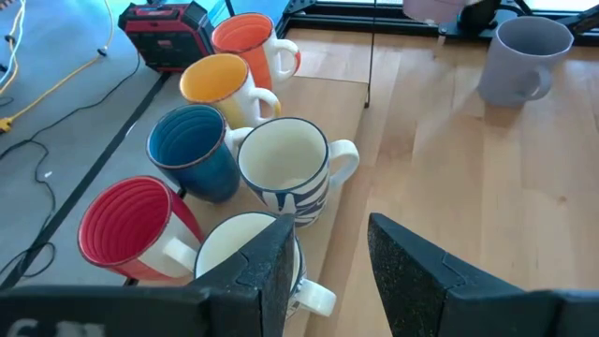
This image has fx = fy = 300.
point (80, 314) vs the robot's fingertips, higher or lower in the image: Lower
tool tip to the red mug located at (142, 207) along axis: 18.1 cm
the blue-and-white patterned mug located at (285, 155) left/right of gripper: Left
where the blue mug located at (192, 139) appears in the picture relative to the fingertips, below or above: Above
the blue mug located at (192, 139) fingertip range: 28.8 cm
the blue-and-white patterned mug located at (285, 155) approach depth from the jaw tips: 19.2 cm
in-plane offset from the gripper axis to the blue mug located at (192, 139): Left by 14.0 cm, down by 3.1 cm
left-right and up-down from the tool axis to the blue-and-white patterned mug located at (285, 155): Left by 2.7 cm, down by 3.3 cm
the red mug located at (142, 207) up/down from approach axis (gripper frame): Down by 8.5 cm
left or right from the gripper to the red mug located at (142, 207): Left
